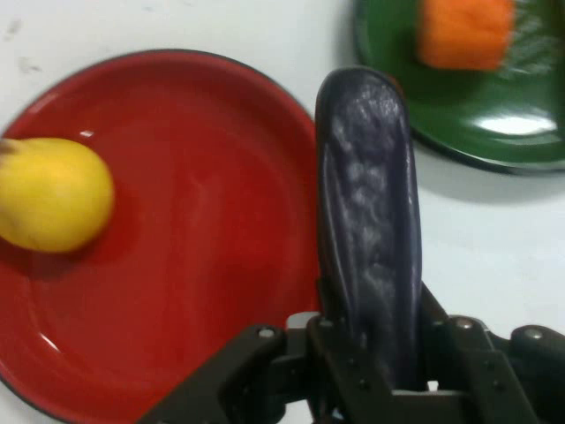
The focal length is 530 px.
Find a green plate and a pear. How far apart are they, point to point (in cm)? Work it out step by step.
Green plate: pixel (494, 132), depth: about 34.8 cm
Pear: pixel (53, 195), depth: about 30.0 cm
Offset across the image: about 26.8 cm
Depth offset = 34.8 - 30.0 = 4.8 cm
Distance = sqrt(offset across the image^2 + depth offset^2) = sqrt(26.8^2 + 4.8^2) = 27.2 cm
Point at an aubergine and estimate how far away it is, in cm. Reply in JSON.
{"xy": [366, 203], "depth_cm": 16.2}
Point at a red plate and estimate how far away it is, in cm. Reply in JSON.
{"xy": [213, 222], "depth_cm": 35.3}
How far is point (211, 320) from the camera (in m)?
0.336
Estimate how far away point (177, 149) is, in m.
0.366
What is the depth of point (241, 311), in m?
0.337
